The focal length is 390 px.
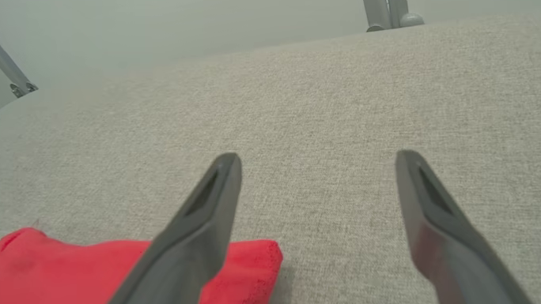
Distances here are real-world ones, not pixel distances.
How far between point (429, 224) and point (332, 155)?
0.16 m

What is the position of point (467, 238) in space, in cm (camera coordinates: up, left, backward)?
(-1.7, -4.0, -7.6)

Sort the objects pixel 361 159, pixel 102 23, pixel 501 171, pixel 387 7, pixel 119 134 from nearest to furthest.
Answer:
pixel 501 171
pixel 361 159
pixel 119 134
pixel 387 7
pixel 102 23

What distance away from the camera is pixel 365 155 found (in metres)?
0.23

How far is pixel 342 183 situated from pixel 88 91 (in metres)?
0.39

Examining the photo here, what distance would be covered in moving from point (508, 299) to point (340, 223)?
0.453 ft

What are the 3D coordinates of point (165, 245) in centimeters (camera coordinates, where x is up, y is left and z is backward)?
(-1.8, 2.0, -7.9)

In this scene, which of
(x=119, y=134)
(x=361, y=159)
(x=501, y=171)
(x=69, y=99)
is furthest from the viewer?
(x=69, y=99)

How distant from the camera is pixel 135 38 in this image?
0.84 m

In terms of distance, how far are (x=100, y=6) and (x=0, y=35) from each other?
385mm

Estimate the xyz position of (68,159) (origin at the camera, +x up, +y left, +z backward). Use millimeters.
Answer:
(-6, 180, -363)

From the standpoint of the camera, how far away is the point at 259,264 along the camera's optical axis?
177 mm

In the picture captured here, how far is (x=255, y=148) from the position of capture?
27.3 centimetres

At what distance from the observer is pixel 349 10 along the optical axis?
2.107ft

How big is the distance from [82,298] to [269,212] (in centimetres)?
9.8

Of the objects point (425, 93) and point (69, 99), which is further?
point (69, 99)

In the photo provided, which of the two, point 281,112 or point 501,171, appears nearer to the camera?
point 501,171

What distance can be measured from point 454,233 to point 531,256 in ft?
0.35

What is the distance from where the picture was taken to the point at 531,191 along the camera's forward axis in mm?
174

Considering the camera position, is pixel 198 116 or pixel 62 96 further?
pixel 62 96

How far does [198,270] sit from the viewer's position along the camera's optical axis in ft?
0.27

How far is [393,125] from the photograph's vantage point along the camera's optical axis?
0.24 meters

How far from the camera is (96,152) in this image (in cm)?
35.3
